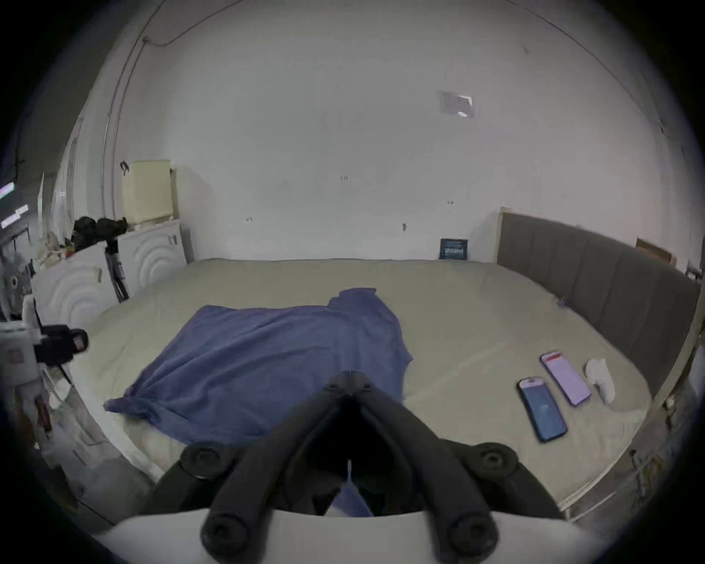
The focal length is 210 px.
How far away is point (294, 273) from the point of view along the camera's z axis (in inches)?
37.74

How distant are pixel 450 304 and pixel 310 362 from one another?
1.498ft

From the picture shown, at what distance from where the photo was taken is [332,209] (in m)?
1.153

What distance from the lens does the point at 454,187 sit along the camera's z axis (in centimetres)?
102.6

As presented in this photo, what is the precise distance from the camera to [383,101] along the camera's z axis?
2.900ft

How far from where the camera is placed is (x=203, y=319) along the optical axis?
54.5 centimetres

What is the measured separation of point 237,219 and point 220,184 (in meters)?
0.290

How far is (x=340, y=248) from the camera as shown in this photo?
48.51 inches

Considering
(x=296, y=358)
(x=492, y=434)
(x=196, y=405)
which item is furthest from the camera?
(x=296, y=358)

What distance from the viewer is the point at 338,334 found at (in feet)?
1.606

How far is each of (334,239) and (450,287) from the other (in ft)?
2.394

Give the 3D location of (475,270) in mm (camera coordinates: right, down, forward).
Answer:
(607, -62, 916)

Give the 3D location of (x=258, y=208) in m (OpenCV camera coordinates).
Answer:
(-0.599, -0.469, 1.191)

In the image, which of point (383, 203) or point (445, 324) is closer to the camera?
point (445, 324)

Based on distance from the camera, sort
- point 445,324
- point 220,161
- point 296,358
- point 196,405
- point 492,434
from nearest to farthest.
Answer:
1. point 492,434
2. point 196,405
3. point 296,358
4. point 445,324
5. point 220,161

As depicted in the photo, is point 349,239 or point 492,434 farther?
point 349,239

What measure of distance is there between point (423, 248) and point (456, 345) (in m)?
0.840

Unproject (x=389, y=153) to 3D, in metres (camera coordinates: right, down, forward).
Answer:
(0.206, -0.714, 1.003)

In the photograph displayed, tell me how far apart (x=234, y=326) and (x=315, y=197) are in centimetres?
87.9

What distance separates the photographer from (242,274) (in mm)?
957

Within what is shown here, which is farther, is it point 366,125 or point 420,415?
point 366,125

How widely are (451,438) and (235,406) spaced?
0.360 meters

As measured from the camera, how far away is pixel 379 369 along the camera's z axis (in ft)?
1.269
